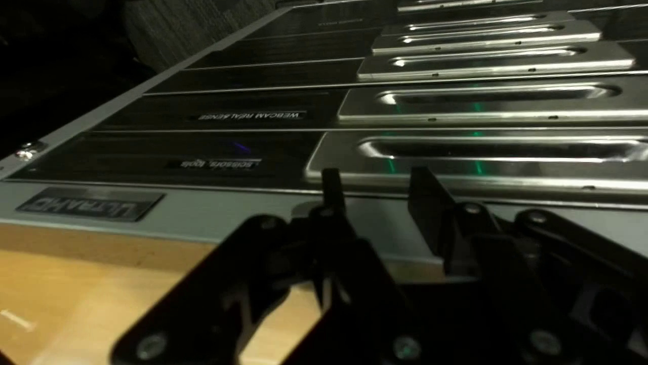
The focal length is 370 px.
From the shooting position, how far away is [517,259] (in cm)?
9.1

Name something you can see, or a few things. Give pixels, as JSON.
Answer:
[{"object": "grey frame strip", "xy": [228, 215]}, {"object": "top drawer", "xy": [283, 152]}, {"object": "UltraHD badge", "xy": [91, 203]}]

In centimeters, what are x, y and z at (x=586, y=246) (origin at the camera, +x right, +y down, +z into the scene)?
(7.3, 1.7, 10.3)

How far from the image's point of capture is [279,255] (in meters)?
0.11

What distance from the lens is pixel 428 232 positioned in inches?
5.21

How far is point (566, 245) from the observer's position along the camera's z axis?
0.347 feet

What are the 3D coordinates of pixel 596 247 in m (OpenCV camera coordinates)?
(0.075, 0.018, 0.103)

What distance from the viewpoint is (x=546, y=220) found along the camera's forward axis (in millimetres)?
115

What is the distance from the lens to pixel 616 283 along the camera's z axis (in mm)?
94

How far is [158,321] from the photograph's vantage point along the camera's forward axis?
80mm

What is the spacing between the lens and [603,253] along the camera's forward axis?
0.329 feet
